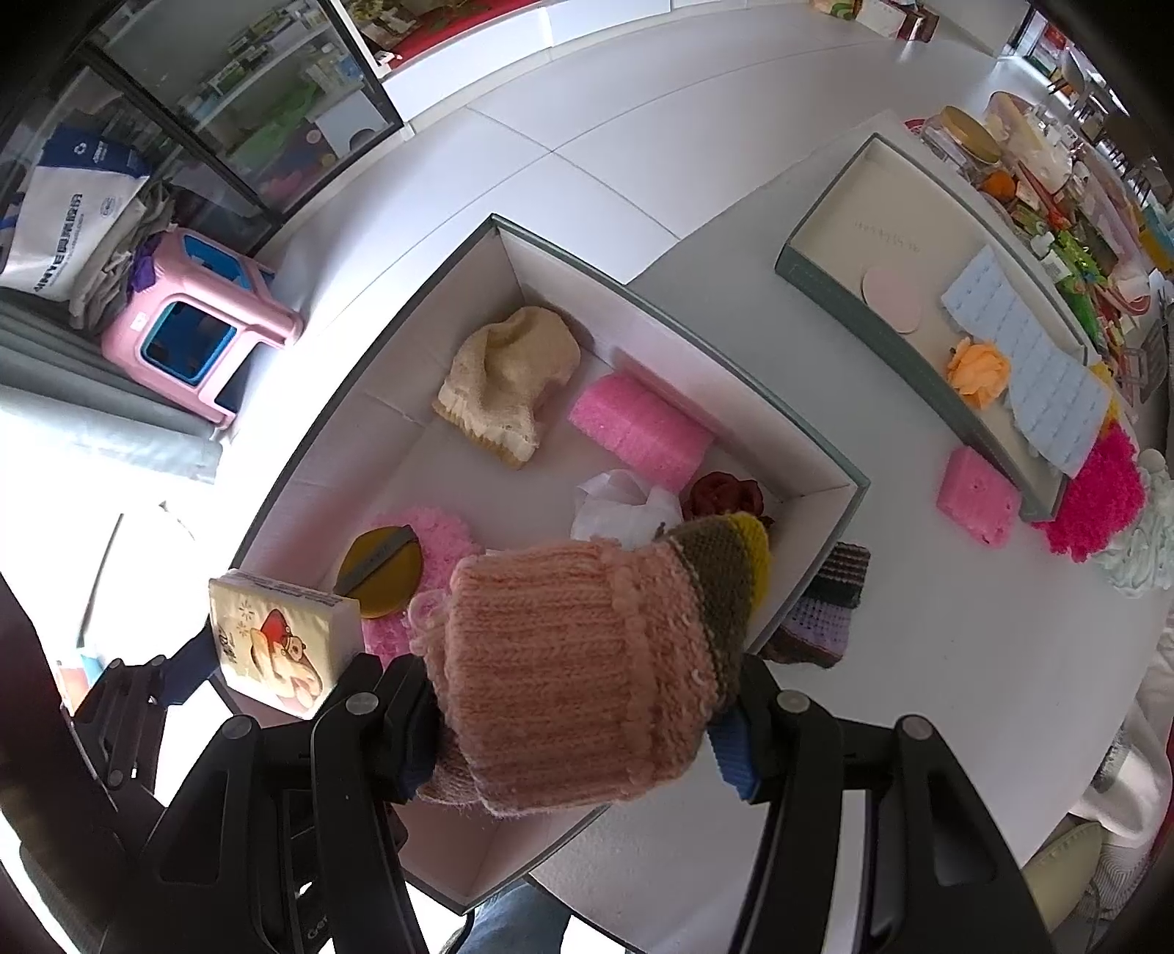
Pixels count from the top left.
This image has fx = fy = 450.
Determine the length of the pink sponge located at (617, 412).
approximately 6.6 cm
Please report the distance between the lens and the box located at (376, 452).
approximately 23.1 cm
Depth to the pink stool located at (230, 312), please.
approximately 70.9 cm
